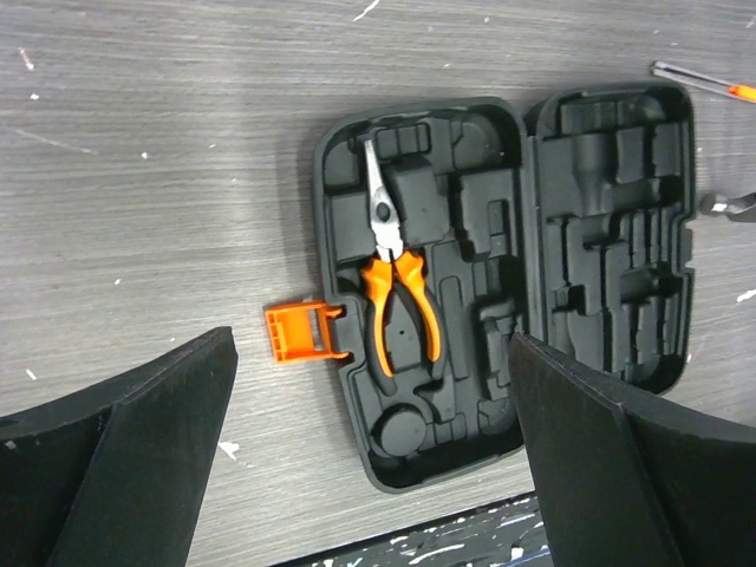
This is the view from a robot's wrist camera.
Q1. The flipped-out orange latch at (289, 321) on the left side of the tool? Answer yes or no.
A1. yes

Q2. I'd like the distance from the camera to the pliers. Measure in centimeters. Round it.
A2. 29 centimeters

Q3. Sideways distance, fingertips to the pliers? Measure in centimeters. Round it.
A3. right by 2 centimeters

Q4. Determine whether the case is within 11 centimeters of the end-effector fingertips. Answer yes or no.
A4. no

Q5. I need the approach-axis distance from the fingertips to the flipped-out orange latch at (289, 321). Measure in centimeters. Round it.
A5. 9 centimeters

